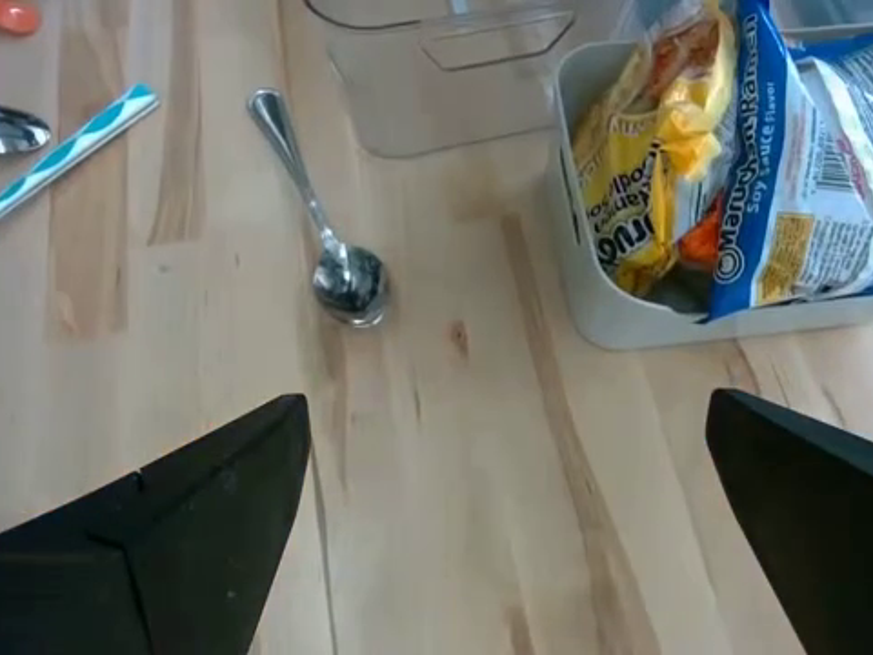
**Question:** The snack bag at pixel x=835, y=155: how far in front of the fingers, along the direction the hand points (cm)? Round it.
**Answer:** Something like 14 centimetres.

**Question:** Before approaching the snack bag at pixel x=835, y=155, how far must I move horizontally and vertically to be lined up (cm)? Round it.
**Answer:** Adjust 13 centimetres to the right and 4 centimetres up.

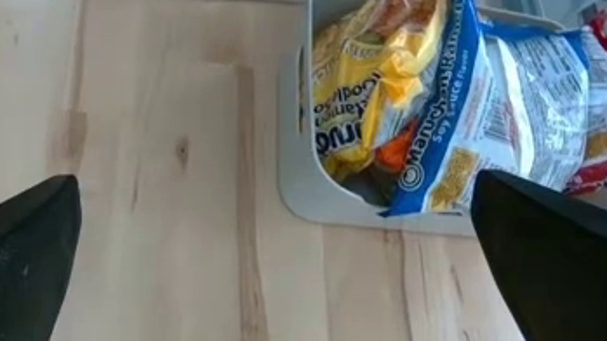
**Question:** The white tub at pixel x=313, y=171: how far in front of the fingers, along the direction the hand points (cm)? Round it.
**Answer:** Something like 18 centimetres.

